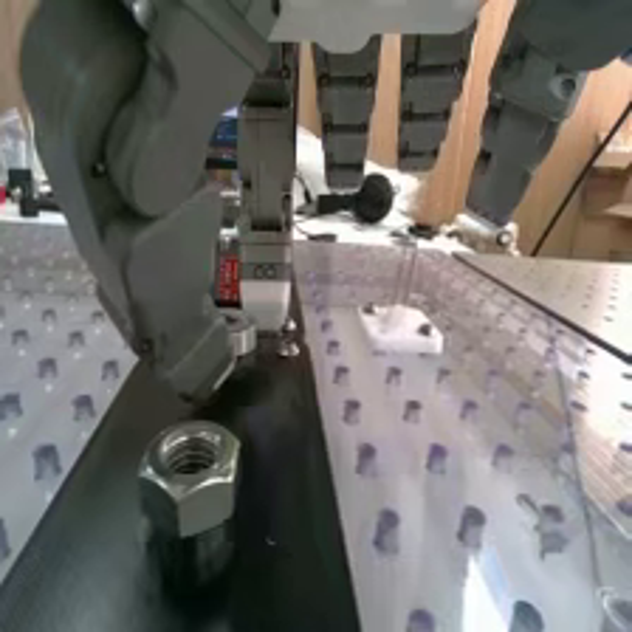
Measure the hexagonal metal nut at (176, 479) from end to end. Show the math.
Physical span ~ 1.8 cm
Edge pixels: (139, 479), (235, 479)
Apparent span = 235 - 139 = 96 px
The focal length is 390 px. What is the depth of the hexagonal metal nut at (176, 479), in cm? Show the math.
Depth = focal length * physical span / apparent span = 390 * 1.8 / 96 = 7.3 cm
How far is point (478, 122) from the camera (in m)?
2.513
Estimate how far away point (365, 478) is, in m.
0.116
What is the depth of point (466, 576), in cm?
9.1
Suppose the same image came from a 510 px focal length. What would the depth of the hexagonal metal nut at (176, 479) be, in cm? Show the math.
Depth = focal length * physical span / apparent span = 510 * 1.8 / 96 = 9.6 cm
